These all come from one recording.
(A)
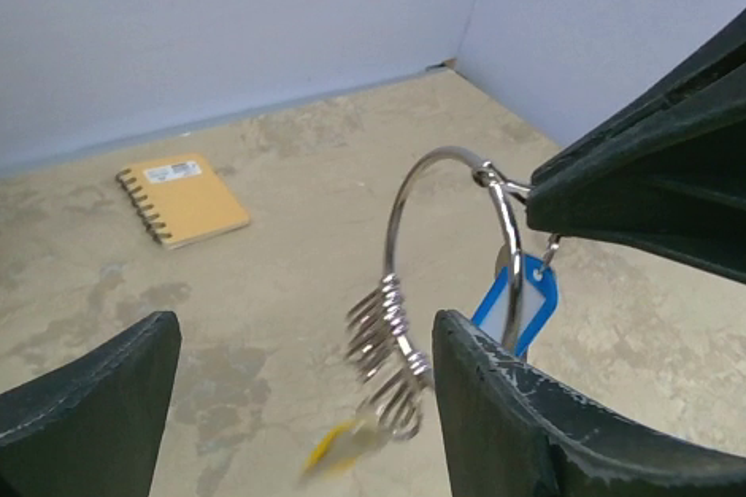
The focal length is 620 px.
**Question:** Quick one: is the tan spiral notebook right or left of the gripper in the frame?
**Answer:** left

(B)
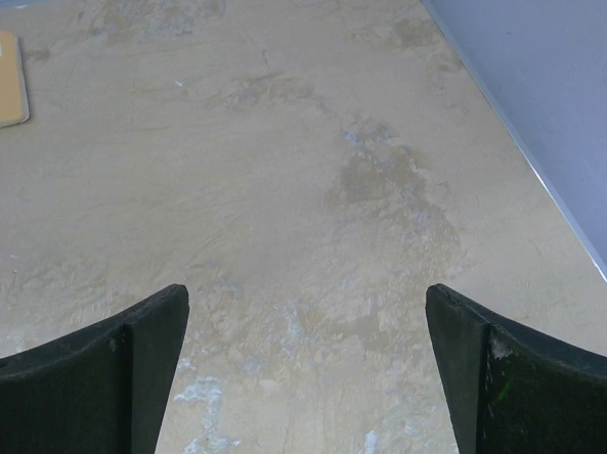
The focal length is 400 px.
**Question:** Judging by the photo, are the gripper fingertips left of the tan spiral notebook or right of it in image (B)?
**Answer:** right

